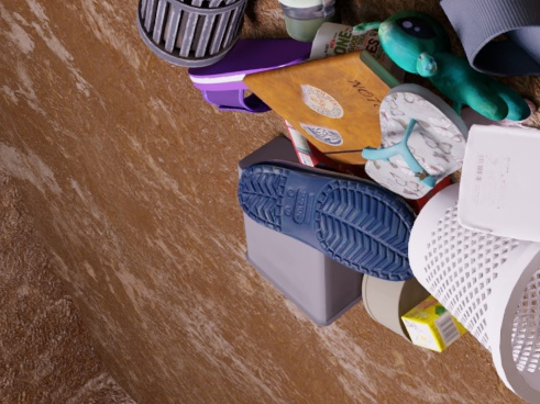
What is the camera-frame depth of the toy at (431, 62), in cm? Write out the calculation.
Edge pixels: (386, 18), (519, 120)
Actual span parallel to the image plane ~ 16.1 cm
Span in pixels = sqrt((519 - 386)**2 + (120 - 18)**2) = 168 px
Focal length ~ 1010 px
Depth = focal length * actual span / span in pixels = 1010 * 16.1 / 168 = 96.8 cm
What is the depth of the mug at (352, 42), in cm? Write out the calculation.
Edge pixels: (311, 44), (402, 75)
Actual span parallel to the image plane ~ 10.7 cm
Span in pixels = sqrt((402 - 311)**2 + (75 - 44)**2) = 96 px
Depth = focal length * actual span / span in pixels = 1010 * 10.7 / 96 = 112.6 cm
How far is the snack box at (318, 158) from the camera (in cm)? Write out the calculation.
Edge pixels: (285, 127), (452, 183)
Actual span parallel to the image plane ~ 21.8 cm
Span in pixels = sqrt((452 - 285)**2 + (183 - 127)**2) = 176 px
Depth = focal length * actual span / span in pixels = 1010 * 21.8 / 176 = 125.1 cm
